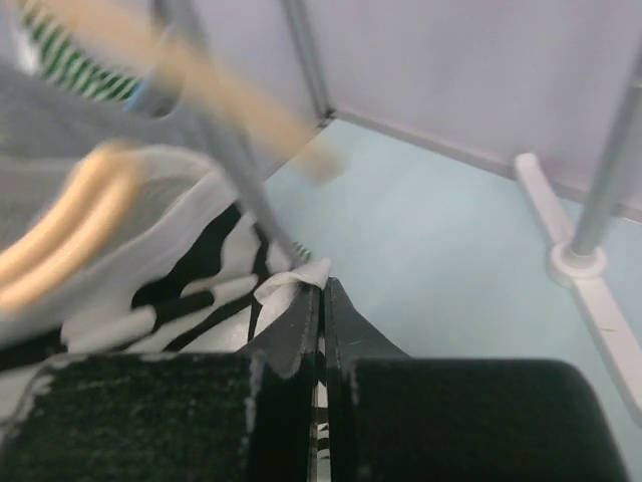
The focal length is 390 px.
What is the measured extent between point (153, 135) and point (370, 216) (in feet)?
1.19

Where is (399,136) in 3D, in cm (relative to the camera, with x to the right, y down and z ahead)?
(13.4, -19.3, 70.8)

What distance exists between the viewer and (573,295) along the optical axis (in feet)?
1.47

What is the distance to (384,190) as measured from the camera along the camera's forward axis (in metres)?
0.63

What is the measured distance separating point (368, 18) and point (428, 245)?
1.161 feet

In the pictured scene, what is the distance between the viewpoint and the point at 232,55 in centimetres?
63.9

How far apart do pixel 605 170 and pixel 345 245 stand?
1.081 ft

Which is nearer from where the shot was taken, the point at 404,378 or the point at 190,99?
the point at 404,378

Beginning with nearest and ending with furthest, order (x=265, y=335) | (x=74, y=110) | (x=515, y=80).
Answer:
(x=265, y=335) < (x=74, y=110) < (x=515, y=80)

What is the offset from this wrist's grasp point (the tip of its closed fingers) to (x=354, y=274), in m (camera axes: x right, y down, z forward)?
(0.042, 0.027, 0.396)

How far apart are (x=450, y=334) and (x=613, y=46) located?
0.35 meters

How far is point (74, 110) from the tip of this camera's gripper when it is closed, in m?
0.20

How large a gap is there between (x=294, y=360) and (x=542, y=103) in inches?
21.56

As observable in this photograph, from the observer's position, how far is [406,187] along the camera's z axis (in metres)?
0.62

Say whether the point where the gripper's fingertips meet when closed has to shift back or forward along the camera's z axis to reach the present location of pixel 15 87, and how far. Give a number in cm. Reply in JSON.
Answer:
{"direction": "forward", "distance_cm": 5.5}

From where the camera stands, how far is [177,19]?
34.5 centimetres

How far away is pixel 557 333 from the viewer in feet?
1.42

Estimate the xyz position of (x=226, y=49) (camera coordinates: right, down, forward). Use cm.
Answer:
(-16.0, -31.1, 62.6)

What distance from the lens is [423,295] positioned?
0.50 meters

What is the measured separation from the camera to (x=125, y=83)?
0.44 meters

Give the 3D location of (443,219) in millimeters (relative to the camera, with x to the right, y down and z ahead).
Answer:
(171, -35, 568)

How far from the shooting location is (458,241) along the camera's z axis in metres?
0.54

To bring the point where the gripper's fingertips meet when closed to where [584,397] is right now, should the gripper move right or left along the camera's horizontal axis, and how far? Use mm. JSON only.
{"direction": "right", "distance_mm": 23}

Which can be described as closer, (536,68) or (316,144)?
(536,68)

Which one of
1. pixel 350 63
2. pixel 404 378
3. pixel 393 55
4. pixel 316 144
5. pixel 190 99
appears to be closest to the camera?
pixel 404 378

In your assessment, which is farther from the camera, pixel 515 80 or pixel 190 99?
pixel 515 80

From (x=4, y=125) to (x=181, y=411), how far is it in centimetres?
24.3
